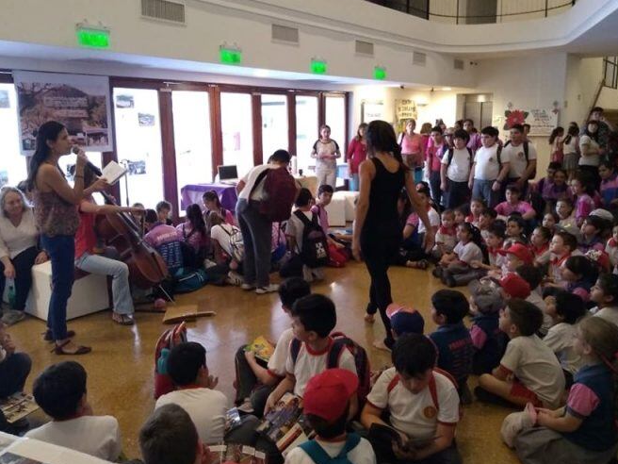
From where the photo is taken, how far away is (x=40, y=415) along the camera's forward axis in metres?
3.03

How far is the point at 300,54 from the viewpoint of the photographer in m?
7.61

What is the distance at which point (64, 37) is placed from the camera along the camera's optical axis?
488 centimetres

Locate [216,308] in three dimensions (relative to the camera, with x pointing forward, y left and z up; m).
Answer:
(4.93, 0.85, -0.70)

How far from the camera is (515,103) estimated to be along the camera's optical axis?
12178mm

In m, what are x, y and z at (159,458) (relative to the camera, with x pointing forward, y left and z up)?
(1.50, 0.41, -0.63)

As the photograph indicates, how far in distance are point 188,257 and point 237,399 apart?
2.78 metres

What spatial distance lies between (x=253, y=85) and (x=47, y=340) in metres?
5.91

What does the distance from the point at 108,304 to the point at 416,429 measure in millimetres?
3394

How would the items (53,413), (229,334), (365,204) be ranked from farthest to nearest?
(229,334) > (365,204) > (53,413)

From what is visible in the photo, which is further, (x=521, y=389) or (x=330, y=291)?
(x=330, y=291)

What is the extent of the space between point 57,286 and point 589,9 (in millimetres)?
8373

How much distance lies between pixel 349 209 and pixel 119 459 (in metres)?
6.86

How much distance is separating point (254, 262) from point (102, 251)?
1.48 m

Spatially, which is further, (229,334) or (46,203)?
(229,334)

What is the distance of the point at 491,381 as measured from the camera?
3.06 metres

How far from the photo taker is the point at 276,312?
479cm

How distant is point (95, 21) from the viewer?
16.8 ft

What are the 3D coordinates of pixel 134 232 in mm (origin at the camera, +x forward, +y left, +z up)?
(4583, 1486, -4)

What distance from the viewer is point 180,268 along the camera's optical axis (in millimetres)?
5539

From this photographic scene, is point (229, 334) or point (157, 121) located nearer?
point (229, 334)

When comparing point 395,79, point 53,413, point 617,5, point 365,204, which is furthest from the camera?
point 395,79

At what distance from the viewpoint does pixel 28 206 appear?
485cm
